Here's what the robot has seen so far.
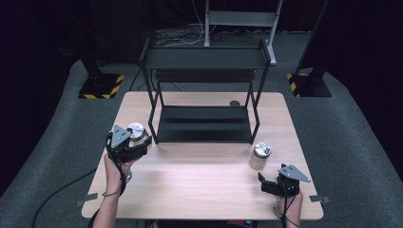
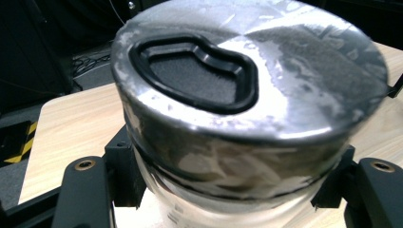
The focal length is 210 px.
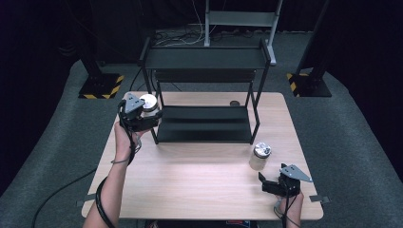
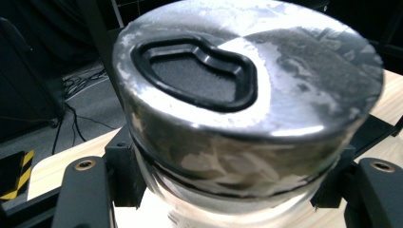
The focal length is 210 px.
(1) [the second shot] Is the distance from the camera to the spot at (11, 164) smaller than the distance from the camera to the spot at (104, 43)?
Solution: Yes.
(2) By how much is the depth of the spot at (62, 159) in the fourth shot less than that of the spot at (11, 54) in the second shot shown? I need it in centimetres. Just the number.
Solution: 79.5
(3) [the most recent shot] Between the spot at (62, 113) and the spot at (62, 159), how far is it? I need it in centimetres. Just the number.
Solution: 126.8
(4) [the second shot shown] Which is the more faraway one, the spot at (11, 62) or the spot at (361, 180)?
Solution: spot at (11, 62)
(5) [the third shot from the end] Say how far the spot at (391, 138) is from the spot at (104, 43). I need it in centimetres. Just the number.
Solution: 215.9
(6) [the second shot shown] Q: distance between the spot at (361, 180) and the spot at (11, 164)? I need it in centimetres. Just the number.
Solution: 145.4
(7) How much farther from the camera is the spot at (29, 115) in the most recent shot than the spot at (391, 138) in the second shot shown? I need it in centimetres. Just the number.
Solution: 101.7
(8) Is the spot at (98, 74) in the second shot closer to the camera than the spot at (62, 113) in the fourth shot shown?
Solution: No.
